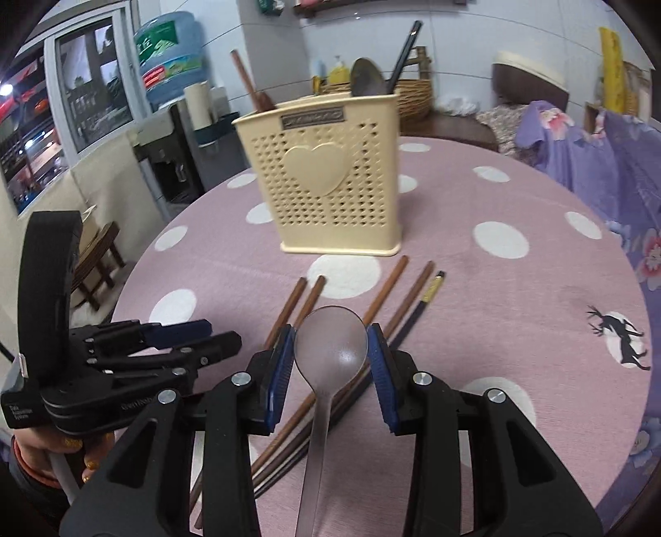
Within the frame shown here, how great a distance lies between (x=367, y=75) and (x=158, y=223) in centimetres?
115.5

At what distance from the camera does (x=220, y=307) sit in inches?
9.40

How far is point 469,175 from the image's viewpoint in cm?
36.6

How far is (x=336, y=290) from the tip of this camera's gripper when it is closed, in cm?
10.4

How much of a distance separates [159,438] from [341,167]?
0.675ft

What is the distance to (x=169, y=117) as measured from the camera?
60.9 cm

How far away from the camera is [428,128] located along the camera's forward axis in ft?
2.02

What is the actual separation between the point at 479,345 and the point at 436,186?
0.26 metres

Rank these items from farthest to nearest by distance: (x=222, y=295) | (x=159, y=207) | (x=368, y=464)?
1. (x=159, y=207)
2. (x=222, y=295)
3. (x=368, y=464)

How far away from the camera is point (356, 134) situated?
0.17 metres

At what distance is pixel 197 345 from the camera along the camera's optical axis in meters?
0.14

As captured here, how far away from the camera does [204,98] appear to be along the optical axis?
0.62 meters

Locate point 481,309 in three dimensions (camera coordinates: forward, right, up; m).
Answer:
(0.186, 0.127, -0.036)

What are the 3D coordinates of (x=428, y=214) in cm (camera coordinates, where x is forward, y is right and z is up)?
(29.7, 12.2, 6.6)

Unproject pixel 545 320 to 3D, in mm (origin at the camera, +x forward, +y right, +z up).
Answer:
(159, 187, -47)

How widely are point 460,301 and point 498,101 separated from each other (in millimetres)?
1018

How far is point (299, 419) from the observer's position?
147 millimetres

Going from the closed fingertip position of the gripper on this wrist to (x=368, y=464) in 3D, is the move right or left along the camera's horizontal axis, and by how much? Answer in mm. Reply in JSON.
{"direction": "right", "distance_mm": 22}

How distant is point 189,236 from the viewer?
363 millimetres

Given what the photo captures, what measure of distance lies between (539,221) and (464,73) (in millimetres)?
871

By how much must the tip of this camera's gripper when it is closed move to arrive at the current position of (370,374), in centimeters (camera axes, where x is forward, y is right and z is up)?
(3.5, 2.6, -3.8)

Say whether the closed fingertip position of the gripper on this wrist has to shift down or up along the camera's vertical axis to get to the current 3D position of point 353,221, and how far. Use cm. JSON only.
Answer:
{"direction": "up", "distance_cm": 7.9}

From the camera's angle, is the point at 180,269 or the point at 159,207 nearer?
the point at 180,269

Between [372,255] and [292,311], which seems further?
[372,255]

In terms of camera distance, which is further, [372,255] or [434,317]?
[372,255]

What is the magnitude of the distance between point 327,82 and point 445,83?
20.06 inches

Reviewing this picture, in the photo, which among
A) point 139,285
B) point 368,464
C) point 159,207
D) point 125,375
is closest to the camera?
point 125,375
